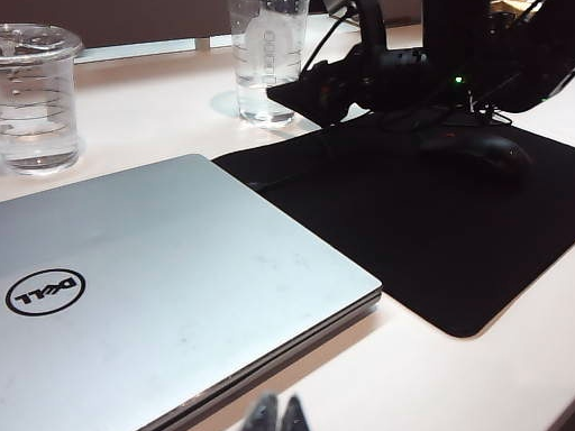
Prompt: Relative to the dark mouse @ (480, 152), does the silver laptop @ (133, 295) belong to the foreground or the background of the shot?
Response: the foreground

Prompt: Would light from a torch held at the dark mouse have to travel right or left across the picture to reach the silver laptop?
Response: left

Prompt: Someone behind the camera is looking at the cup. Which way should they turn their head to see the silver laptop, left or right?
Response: right

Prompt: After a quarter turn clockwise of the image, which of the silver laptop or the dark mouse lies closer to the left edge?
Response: the silver laptop

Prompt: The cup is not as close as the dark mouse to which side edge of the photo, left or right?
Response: right

